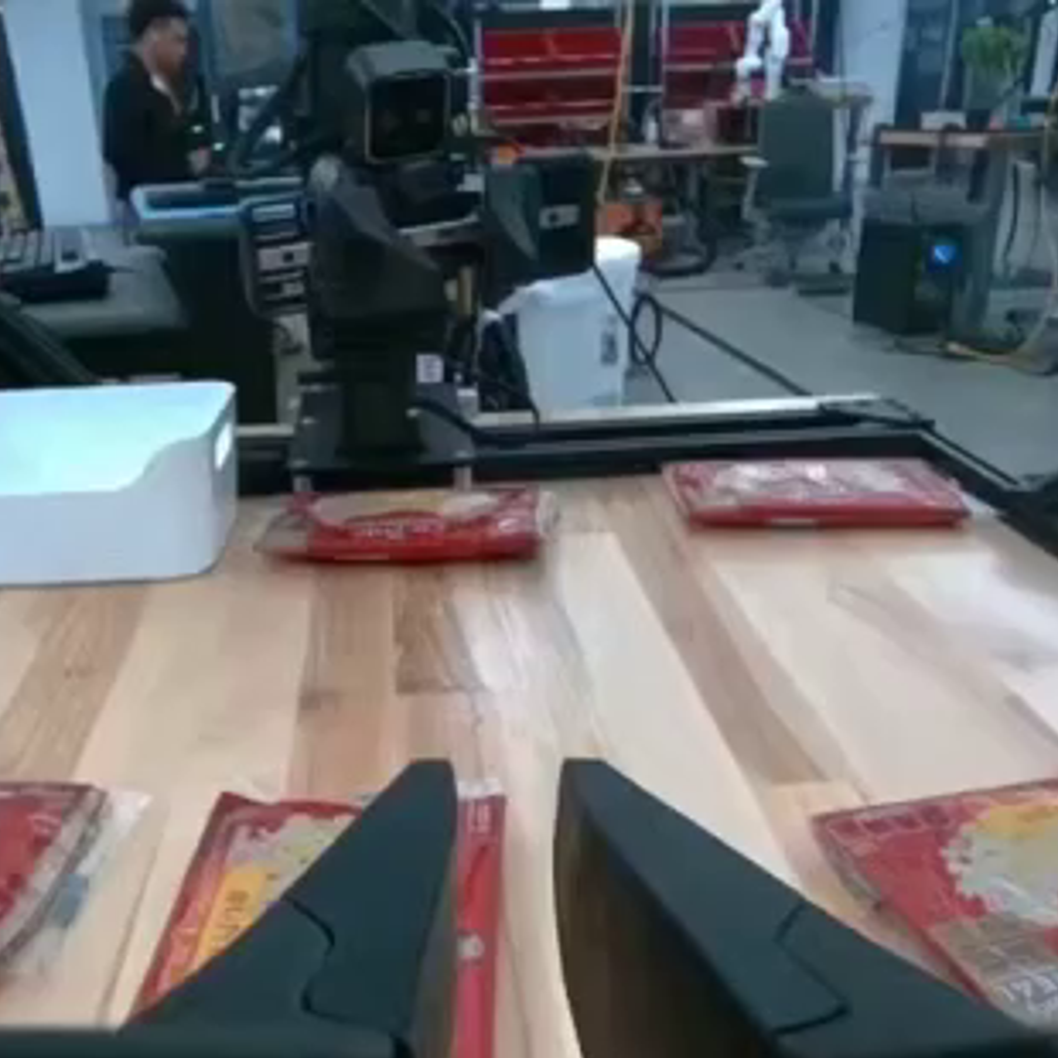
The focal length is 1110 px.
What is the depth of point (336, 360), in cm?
74.0
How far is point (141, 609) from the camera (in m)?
0.59
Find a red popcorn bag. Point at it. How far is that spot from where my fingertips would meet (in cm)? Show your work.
Where the fingertips would meet: pixel (511, 809), depth ≈ 10.9 cm
Red popcorn bag: pixel (735, 493), depth ≈ 66.6 cm
Ahead = object depth - fingertip depth = 66.6 - 10.9 = 55.7 cm
Right of the fingertips ≈ 18.9 cm
Down from the fingertips ≈ -9.5 cm
Distance = √(ahead² + right² + down²) = √(55.7² + 18.9² + (-9.5)²) = 59.6 cm
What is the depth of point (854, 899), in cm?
35.7
